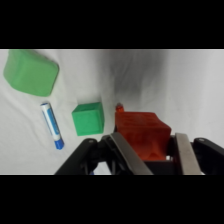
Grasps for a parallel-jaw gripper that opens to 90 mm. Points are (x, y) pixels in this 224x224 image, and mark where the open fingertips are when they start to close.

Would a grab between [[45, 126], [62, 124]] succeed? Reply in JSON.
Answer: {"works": true}

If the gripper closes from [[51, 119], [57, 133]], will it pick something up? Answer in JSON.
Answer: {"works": false, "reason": "too_narrow"}

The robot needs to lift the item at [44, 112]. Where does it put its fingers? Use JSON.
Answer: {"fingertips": [[46, 127], [62, 125]]}

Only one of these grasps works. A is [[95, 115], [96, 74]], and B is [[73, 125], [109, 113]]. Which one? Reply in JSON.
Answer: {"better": "B", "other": "finger_hits_object"}

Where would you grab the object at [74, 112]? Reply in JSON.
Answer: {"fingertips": [[70, 116], [110, 119]]}

